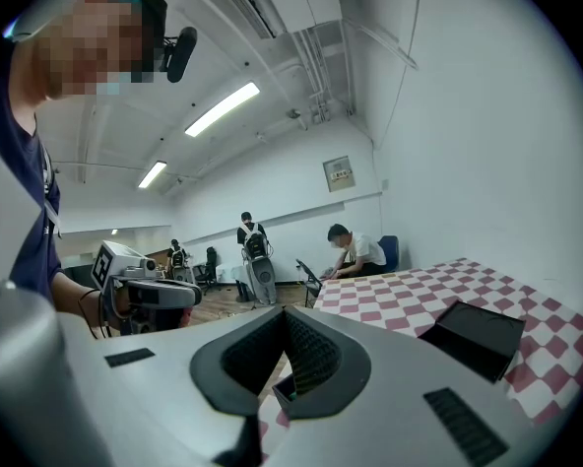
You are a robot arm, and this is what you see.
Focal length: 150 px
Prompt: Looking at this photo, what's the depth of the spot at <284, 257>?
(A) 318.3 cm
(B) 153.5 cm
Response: A

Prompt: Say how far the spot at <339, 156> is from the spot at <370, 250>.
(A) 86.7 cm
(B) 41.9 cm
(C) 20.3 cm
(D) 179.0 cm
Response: D

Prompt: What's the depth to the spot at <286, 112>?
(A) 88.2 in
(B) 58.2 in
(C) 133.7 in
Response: A

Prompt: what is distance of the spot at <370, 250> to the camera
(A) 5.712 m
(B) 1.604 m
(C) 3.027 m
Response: B

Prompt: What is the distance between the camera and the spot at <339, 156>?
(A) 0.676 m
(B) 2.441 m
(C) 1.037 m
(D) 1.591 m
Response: B

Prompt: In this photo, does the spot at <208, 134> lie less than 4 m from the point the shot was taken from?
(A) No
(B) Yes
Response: B

